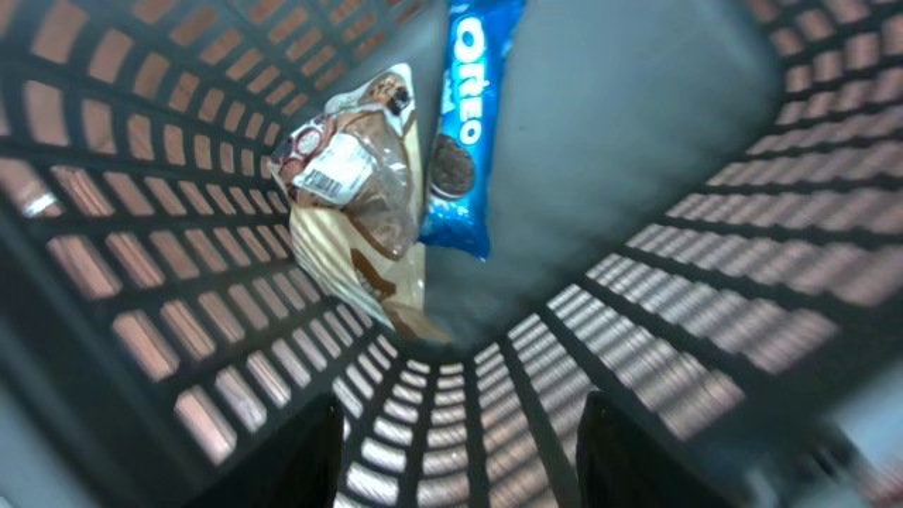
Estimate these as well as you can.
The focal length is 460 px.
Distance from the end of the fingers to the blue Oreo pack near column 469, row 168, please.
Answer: 245 mm
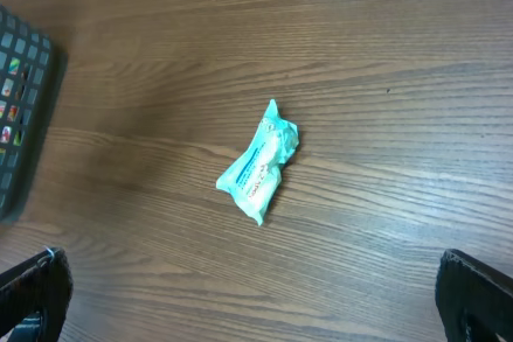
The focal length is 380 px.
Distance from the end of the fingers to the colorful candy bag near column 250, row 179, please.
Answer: 346 mm
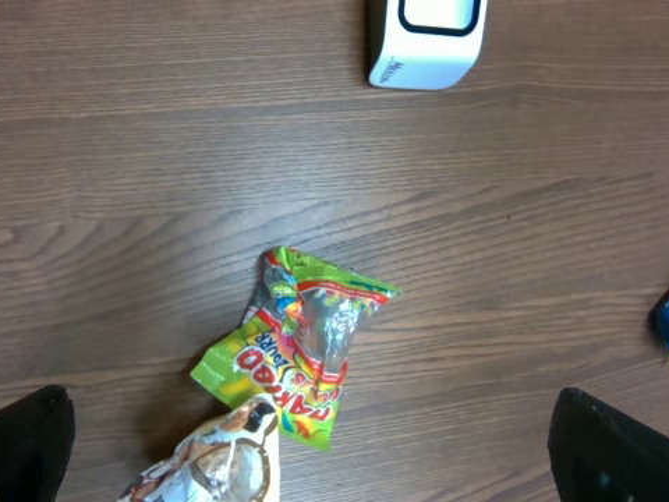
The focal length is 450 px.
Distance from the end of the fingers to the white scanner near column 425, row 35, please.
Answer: 365 mm
